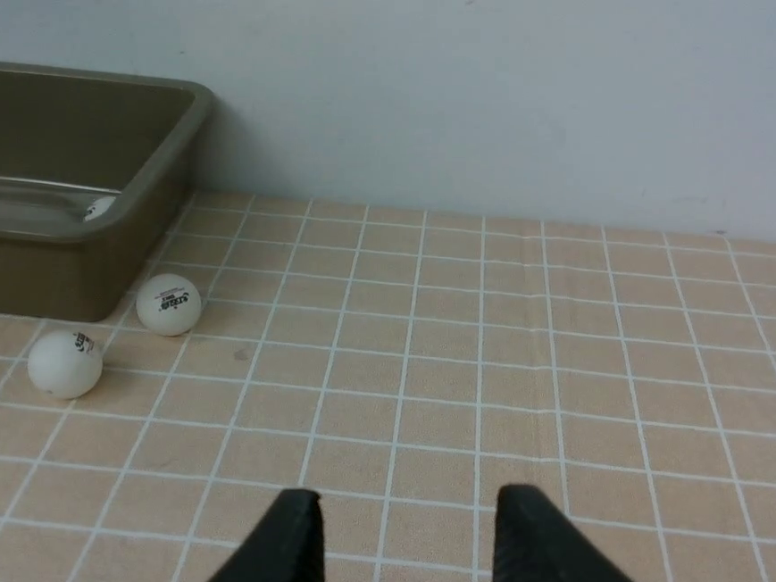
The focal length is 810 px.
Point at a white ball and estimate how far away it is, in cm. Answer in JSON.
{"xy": [66, 358], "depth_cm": 46.1}
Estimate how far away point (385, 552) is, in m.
0.407
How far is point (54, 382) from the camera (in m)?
0.463
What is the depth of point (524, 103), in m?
0.603
